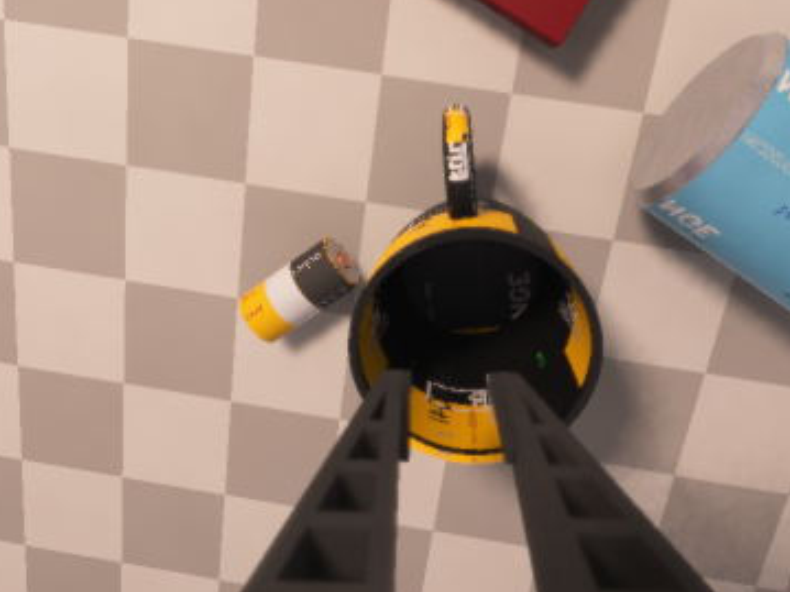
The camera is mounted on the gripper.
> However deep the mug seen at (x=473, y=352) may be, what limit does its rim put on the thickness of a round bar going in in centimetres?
7.5 centimetres.
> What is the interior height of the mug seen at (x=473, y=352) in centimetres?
9.2 centimetres.
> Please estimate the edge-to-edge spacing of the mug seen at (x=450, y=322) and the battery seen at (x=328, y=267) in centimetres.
1.5 centimetres.
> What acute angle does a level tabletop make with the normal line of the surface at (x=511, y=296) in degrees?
90 deg.
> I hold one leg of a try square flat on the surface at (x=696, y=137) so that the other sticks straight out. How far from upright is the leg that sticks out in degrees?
89 deg.
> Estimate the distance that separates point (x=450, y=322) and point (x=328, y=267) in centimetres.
6.4 centimetres.
